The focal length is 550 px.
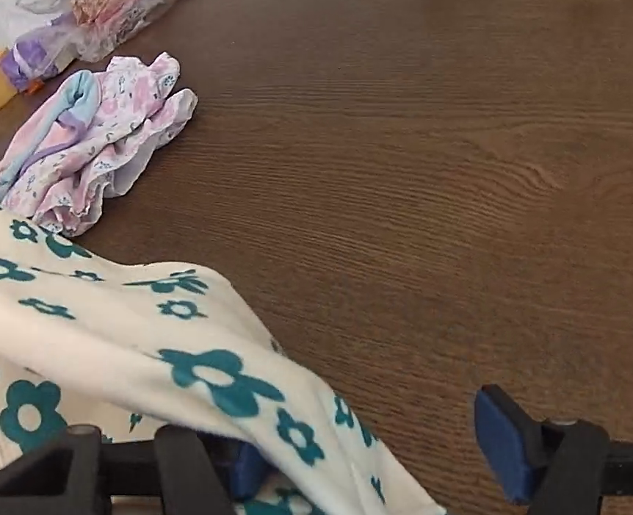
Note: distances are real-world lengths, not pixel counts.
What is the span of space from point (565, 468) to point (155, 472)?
67 millimetres

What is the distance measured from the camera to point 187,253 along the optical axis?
0.320 metres

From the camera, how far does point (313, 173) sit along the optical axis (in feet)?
1.040

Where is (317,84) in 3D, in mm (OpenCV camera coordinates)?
(-1, -125, 383)

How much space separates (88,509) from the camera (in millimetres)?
66

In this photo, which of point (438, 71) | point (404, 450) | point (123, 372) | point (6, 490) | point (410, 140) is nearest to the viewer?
point (6, 490)

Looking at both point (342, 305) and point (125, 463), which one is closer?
point (125, 463)

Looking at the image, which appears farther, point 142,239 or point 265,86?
point 265,86

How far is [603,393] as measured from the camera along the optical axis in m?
0.171

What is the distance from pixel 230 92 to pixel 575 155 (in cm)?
28.6

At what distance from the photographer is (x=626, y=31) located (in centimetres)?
29.0

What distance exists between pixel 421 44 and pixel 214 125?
16.6cm

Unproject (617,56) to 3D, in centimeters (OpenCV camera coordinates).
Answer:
(17.9, -12.4, 27.8)

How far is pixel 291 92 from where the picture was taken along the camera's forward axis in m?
0.392

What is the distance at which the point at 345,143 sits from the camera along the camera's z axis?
0.323 m

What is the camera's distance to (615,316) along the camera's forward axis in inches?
7.37

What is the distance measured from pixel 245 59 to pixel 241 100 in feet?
0.249

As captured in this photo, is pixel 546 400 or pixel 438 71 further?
pixel 438 71

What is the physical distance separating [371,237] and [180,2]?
601 mm

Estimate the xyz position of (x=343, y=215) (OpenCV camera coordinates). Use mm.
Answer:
(14, -22, 285)

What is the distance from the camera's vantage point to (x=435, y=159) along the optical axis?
28.3cm

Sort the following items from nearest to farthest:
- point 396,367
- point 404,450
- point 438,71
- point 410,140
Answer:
point 404,450 < point 396,367 < point 410,140 < point 438,71

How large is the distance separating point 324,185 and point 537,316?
0.483 ft
